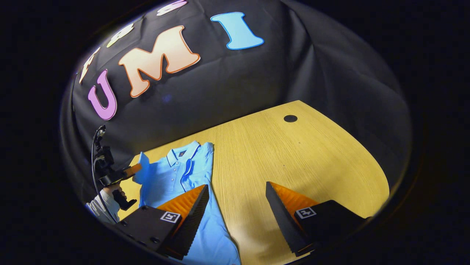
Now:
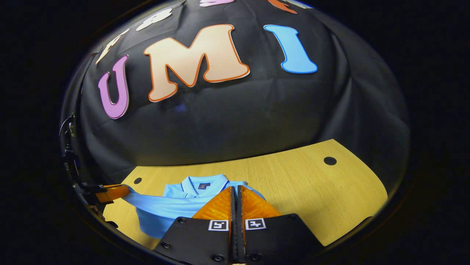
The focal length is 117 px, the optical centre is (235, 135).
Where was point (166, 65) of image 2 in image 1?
[138, 69]
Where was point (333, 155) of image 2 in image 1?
[294, 113]
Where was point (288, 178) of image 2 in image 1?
[246, 136]
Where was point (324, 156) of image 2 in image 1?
[284, 115]
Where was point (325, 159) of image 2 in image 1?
[285, 117]
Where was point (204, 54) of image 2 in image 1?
[163, 54]
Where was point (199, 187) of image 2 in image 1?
[179, 155]
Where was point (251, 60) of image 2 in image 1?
[200, 48]
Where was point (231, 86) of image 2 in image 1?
[187, 72]
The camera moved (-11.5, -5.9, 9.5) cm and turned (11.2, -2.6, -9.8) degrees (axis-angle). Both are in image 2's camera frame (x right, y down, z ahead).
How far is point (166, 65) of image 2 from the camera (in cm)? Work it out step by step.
Match in image 1: (138, 69)
Lens distortion: too large to triangulate
Depth ≈ 27.0 cm
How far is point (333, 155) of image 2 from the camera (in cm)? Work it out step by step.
Match in image 1: (294, 113)
Lens distortion: too large to triangulate
Depth ≈ 34.6 cm
